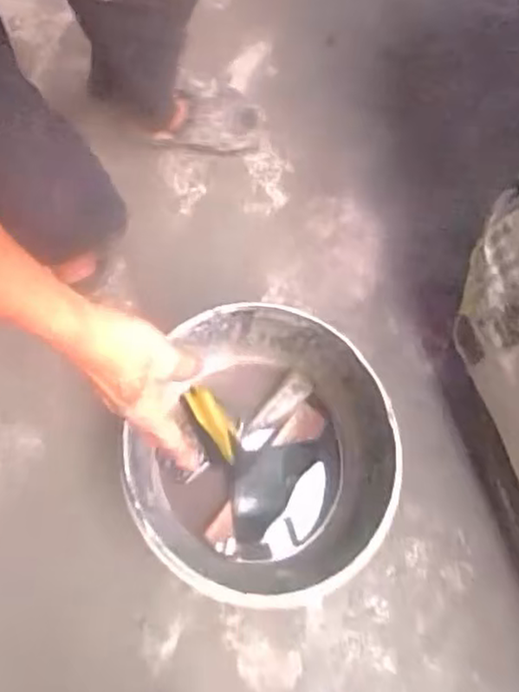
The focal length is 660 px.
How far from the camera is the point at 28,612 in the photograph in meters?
1.05

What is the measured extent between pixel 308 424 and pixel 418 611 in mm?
306

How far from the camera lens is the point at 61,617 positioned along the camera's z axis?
1.05 metres

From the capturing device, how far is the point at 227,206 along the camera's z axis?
1185 millimetres

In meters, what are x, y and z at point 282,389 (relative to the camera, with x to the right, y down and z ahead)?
(0.025, 0.046, 0.983)

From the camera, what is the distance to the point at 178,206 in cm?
119.7

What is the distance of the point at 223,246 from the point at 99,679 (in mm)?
669

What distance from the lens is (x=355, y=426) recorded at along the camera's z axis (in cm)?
94.1

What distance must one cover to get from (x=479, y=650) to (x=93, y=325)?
823 mm

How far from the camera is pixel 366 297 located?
45.08 inches

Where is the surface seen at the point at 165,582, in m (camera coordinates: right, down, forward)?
(-0.149, 0.326, 1.063)

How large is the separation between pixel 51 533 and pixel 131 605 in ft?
0.51

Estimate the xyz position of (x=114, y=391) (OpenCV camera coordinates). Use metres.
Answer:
(-0.111, 0.028, 0.499)

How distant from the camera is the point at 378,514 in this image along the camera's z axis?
29.78 inches

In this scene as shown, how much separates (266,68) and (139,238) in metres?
0.43

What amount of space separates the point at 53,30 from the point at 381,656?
1.26 meters

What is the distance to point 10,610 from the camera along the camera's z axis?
1.05m

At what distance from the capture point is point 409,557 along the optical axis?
108.5 cm
